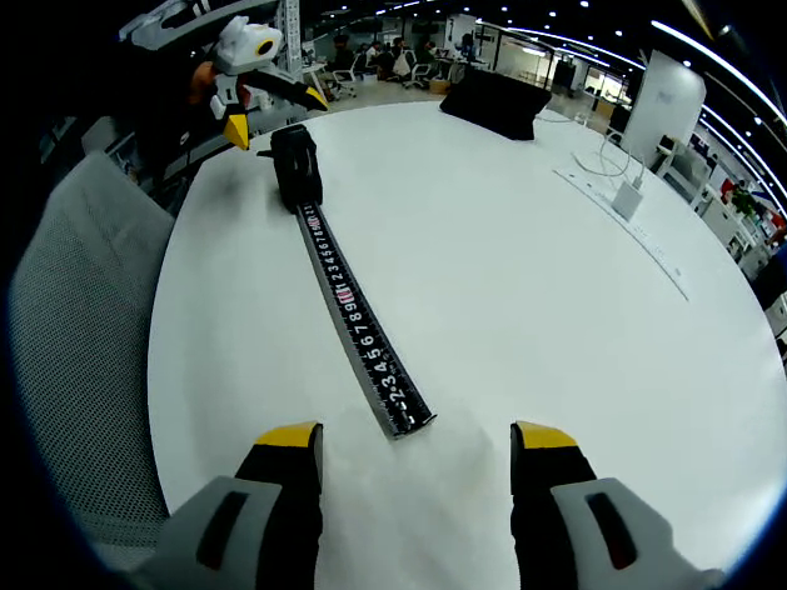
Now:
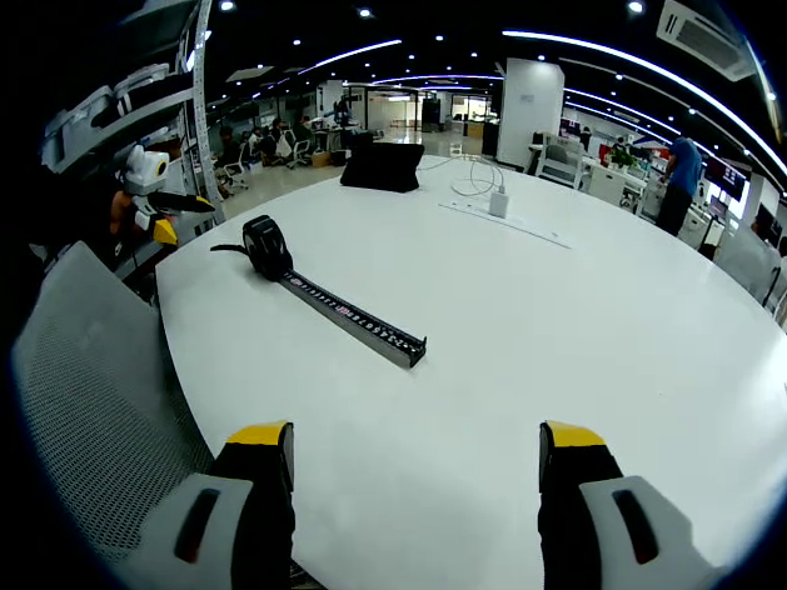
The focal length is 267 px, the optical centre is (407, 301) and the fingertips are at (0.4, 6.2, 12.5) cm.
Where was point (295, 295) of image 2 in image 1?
[308, 240]
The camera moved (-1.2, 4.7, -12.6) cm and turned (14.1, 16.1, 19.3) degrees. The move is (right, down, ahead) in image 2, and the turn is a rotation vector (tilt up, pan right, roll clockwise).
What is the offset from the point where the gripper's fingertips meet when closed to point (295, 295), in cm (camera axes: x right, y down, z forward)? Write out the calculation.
Same point in image 1: (308, 240)
Lens distortion: small
Corrected for the turn = (308, 240) rotated by (-14.1, -16.1, -19.3) degrees = (206, 357)
Disparity in x = 206 - 295 = -89 px
Pixels from centre = 206 - 407 = -201 px
Depth = (focal length · move right - pixels from centre · move ahead) / disparity = (267 · (-1.2) - (-201) · (-12.6)) / (-89) = (-320.4 - 2532.6) / (-89) = -2853 / (-89) = 32.1 cm
Right of the camera ≈ -14.3 cm
Down from the camera ≈ -0.8 cm
Offset = (right, down, depth) - fingertips = (-14.3, -0.8, 32.1) - (0.4, 6.2, 12.5) = (-14.7, -7.0, 19.6) cm
Between the fingers? no
